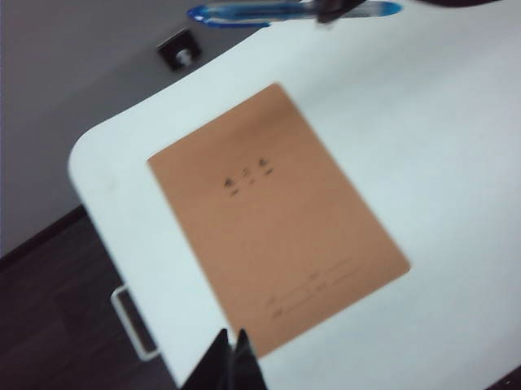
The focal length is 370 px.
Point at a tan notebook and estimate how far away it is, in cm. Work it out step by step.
Pixel: (290, 247)
Edge pixels: (215, 119), (332, 314)
Apparent size = √((332 − 215)² + (314 − 119)²) = 227 px
True size ≈ 25.0 cm
Depth = focal length × true size ÷ apparent size = 370 × 25.0 ÷ 227 = 40.7 cm
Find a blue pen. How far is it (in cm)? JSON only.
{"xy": [248, 14], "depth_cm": 21.8}
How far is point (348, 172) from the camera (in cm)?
38.5
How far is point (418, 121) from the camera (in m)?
0.386
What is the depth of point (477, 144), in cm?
36.7
